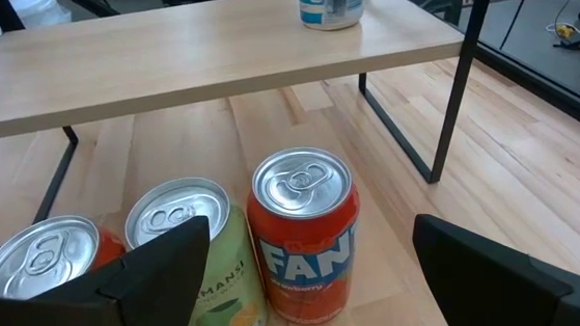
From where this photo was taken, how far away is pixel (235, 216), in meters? 0.180 meters
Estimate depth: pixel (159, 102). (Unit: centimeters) 23.0 centimeters
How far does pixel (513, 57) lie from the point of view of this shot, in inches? 18.1 inches
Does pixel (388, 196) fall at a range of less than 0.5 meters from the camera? Yes
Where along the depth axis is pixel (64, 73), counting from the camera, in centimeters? 26.2 centimeters
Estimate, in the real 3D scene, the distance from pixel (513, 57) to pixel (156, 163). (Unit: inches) 19.2 inches
